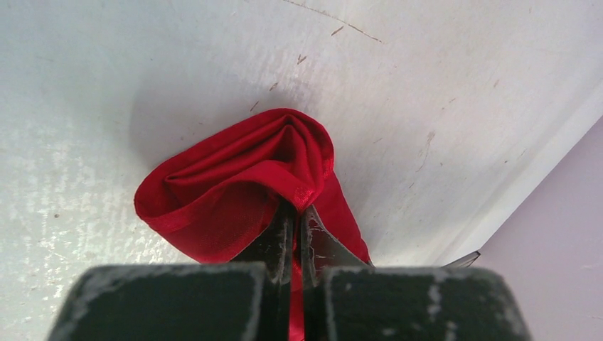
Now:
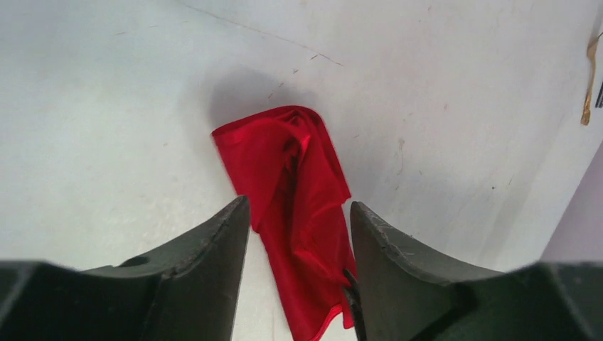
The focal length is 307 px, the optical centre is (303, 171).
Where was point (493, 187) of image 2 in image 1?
[506, 161]
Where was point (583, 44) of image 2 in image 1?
out of view
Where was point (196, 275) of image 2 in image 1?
on the gripper
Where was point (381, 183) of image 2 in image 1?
[395, 185]
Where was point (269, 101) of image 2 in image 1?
[253, 114]
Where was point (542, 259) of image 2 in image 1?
[517, 208]
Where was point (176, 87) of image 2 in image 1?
[53, 119]
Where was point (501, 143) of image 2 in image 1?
[534, 115]
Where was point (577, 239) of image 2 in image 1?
[556, 193]
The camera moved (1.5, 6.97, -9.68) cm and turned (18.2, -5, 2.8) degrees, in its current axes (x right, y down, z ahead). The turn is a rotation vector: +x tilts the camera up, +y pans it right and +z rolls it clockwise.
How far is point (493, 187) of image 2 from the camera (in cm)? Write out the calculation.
Same point in image 1: (506, 161)
Lens distortion: small
Corrected for the turn = (506, 161) rotated by (-18.2, 5, -2.8) degrees = (558, 252)
Parallax in x = 558 − 493 = 65 px
Pixels from centre = 558 − 303 = 255 px
Depth = (focal length × move right − pixels from centre × move ahead) / parallax = (307 × 1.5 − 255 × (-9.68)) / 65 = (460.5 − (-2468.4)) / 65 = 2928.9 / 65 = 45.1 cm
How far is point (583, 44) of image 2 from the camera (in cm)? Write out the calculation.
Same point in image 1: out of view, so can't triangulate
Depth ≈ 44.6 cm
